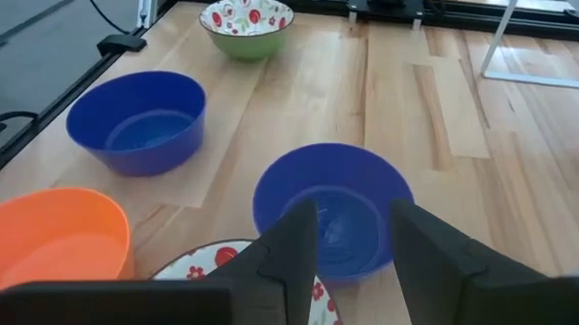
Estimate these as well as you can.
**Which way is the orange bowl at (x=64, y=227) from the gripper, left or right?**
The answer is left.

**Is the blue bowl at (x=135, y=122) still farther away than 20 in along the line the tool tip is pointing? (Y/N)**
N

**Must the end effector translate rightward to align with the blue bowl at (x=135, y=122)? (Y/N)**
N

**2.3 in forward along the gripper axis — would that still leave it short of the orange bowl at (x=64, y=227)? (Y/N)**
Y

